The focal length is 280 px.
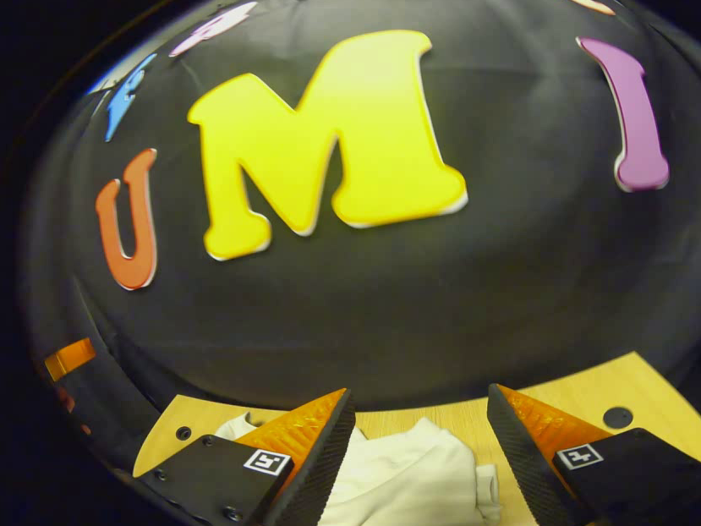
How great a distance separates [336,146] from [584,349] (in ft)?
1.681

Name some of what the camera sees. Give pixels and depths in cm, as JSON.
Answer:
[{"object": "wooden table", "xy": [621, 391], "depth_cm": 22.5}]

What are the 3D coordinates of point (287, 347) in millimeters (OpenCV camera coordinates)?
(-102, 142, 390)

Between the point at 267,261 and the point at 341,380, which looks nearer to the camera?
the point at 267,261

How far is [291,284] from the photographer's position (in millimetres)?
349

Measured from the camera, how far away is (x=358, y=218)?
30.0cm

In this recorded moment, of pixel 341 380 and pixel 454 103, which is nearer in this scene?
pixel 454 103

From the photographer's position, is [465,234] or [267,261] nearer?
[465,234]

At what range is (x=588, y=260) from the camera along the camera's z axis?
0.851ft

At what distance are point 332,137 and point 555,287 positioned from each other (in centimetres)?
35.3

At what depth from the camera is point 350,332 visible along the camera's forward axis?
1.169ft

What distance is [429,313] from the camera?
32.5cm

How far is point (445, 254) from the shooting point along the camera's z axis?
0.296 m

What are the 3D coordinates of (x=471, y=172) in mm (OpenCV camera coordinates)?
(126, -115, 261)

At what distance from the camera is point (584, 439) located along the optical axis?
48 millimetres

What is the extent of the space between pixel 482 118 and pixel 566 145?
11.2 centimetres

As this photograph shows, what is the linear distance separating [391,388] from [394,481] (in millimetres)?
174

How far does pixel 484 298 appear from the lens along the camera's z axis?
0.306 m
